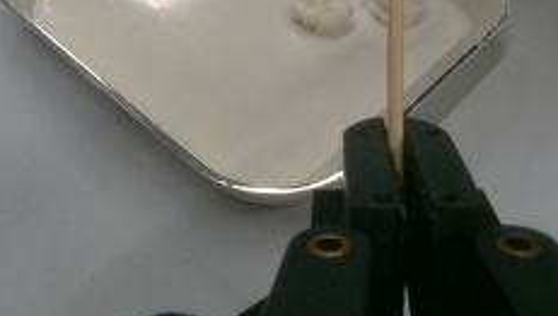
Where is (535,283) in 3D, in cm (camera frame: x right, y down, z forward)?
(3.0, 1.5, 5.8)

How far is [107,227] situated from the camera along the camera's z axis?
0.498ft

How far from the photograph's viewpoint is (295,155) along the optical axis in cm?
16.8

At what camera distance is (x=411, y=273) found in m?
0.080

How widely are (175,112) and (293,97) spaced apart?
0.130ft

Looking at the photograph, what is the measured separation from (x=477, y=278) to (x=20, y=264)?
0.121m

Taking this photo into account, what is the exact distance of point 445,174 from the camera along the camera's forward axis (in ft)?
0.256

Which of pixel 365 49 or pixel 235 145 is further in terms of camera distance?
pixel 365 49

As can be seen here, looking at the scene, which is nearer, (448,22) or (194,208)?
(194,208)

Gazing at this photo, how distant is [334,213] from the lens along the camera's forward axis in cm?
8.1

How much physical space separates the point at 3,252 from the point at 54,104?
0.169 feet

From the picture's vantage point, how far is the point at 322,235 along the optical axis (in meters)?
0.072

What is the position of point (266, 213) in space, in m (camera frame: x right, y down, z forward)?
(-0.003, 0.016, 0.157)

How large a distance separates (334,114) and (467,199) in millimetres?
109

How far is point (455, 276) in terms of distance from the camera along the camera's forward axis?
0.072 meters

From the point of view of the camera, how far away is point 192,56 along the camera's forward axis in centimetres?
19.1

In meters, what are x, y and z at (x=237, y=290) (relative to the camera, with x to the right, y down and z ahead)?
(-0.010, 0.035, 0.143)

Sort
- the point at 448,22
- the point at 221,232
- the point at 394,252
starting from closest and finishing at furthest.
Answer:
the point at 394,252 < the point at 221,232 < the point at 448,22

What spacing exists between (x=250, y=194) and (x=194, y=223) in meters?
0.022

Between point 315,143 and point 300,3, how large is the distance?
61mm

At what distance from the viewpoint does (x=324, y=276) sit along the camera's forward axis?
0.064m

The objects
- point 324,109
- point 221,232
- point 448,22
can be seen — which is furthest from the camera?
point 448,22

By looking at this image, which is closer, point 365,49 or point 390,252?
point 390,252
